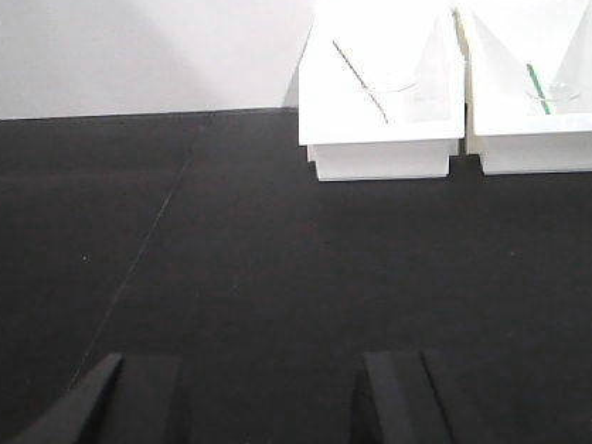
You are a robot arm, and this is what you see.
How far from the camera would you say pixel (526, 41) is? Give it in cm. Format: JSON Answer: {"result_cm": 78.8}
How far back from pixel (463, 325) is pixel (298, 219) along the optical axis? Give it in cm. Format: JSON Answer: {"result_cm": 14.8}
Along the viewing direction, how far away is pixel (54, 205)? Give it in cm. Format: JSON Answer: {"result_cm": 69.3}
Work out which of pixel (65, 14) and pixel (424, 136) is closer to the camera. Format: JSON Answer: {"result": "pixel (424, 136)"}
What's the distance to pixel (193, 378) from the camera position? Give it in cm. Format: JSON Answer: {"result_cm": 45.4}
